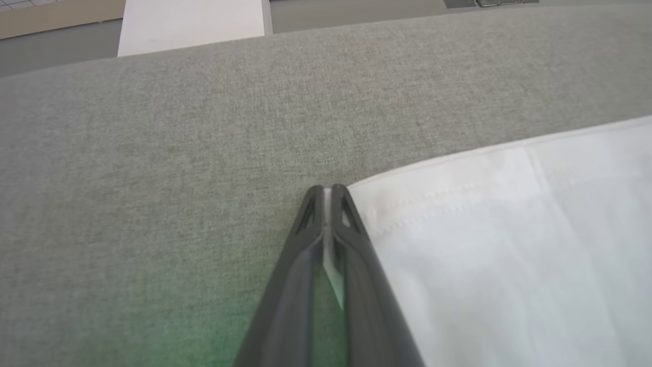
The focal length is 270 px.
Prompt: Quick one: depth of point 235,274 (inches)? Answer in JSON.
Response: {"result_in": 3.2}

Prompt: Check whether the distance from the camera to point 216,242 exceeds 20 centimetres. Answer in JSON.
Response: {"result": false}

